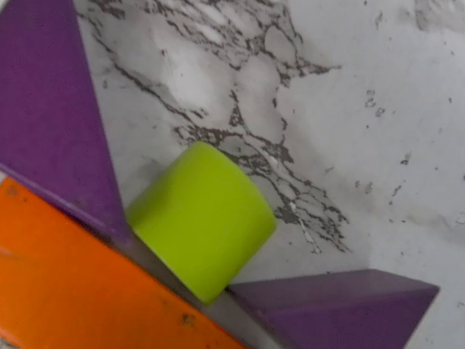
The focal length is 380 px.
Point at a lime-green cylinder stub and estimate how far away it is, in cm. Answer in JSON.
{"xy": [202, 221], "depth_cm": 9.7}
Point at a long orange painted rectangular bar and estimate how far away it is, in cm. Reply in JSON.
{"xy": [103, 317], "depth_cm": 9.0}
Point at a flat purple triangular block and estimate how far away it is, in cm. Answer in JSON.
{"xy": [31, 90], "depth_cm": 7.2}
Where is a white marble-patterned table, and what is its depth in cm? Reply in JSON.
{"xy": [428, 60], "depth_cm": 14.0}
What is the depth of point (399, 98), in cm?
13.6
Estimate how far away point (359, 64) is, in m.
0.130
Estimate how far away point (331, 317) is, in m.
0.095
